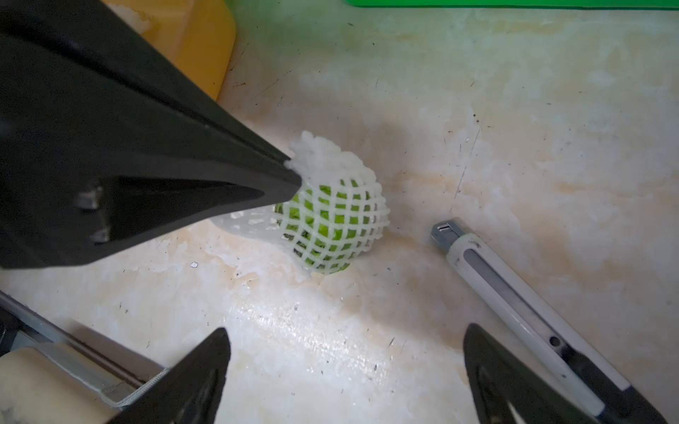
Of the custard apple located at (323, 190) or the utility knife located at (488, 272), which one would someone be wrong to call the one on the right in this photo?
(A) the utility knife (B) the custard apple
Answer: (B) the custard apple
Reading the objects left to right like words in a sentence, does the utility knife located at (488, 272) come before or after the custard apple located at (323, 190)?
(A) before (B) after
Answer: (B) after
